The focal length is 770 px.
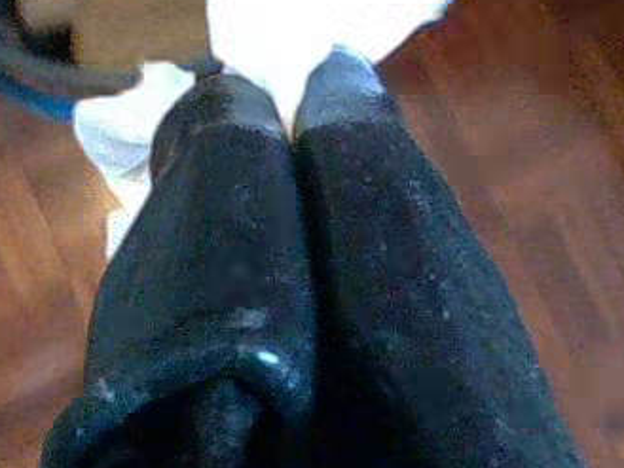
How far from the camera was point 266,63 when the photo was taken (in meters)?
0.09

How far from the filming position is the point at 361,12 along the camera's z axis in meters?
0.10

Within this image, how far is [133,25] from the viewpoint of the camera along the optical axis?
492 millimetres

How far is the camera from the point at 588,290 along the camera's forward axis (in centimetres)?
67.7

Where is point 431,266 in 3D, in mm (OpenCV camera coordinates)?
(9, 2, 60)

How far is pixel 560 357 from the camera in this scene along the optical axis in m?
0.68

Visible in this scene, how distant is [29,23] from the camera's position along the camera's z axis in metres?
0.51

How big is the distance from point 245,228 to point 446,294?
16 millimetres

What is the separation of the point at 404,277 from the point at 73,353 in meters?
0.67

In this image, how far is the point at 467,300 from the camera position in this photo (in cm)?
5.9

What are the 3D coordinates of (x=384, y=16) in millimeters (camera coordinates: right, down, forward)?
(10, -31, 104)

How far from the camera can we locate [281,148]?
0.225 feet

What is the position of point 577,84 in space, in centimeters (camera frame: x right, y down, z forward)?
(23.4, -13.3, 66.9)

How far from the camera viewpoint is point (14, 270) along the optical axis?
2.236ft
